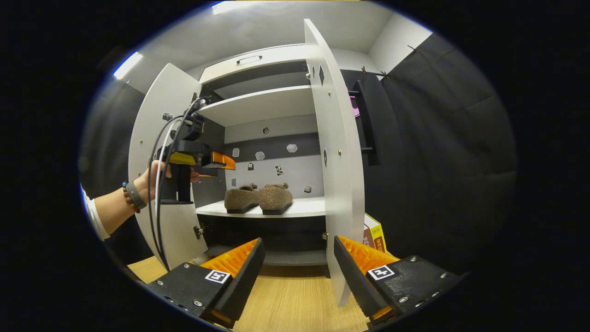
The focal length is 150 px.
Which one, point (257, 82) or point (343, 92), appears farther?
point (257, 82)

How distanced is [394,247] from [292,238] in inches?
29.37

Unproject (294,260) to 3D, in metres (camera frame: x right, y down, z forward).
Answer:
(-0.006, 0.355, 0.420)

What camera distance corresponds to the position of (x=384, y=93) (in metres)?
0.765

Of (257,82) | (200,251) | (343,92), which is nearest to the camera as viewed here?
(343,92)

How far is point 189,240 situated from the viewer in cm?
36.0

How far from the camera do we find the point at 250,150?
696 millimetres

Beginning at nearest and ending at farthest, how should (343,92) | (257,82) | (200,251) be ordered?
(343,92)
(200,251)
(257,82)

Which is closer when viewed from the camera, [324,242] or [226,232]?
[324,242]

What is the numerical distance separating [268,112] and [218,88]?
29.2 centimetres

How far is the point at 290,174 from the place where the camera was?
68.3cm

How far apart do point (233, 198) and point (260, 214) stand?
0.098 m

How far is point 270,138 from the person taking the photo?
2.266 ft

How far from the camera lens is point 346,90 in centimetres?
14.0

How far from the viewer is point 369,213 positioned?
752 mm

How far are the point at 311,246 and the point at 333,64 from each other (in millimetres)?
618

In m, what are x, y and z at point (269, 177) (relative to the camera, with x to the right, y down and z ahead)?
(-0.124, 0.042, 0.690)

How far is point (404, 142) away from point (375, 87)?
48.9 centimetres

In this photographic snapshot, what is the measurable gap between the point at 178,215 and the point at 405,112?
4.129ft

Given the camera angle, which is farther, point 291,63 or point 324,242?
point 324,242

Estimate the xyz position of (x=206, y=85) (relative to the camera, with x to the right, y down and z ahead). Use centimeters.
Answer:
(-39.8, -42.4, 45.8)

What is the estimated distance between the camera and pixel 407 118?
66.4cm

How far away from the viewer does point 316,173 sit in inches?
26.51
